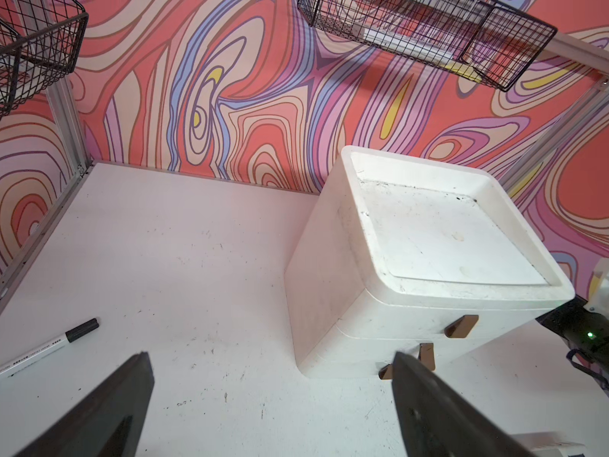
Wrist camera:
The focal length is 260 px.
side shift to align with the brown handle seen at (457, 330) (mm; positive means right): 215
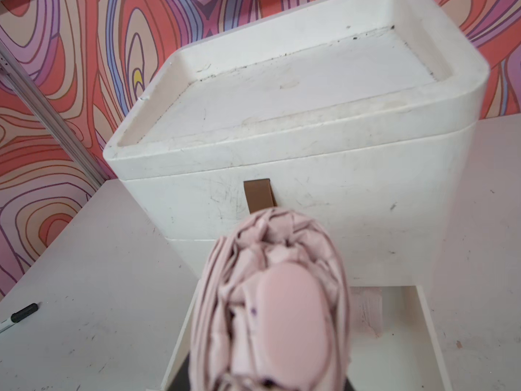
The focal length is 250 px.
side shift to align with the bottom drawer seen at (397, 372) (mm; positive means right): 139
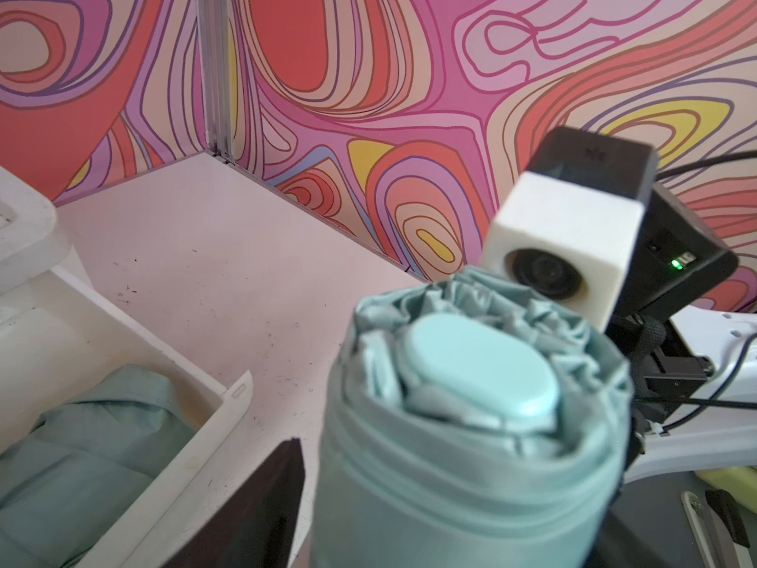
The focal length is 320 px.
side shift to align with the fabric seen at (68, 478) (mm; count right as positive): -158
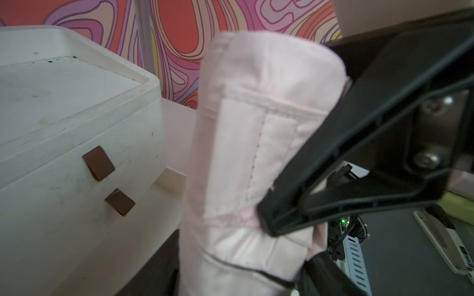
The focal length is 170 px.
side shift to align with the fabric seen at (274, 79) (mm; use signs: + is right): 10
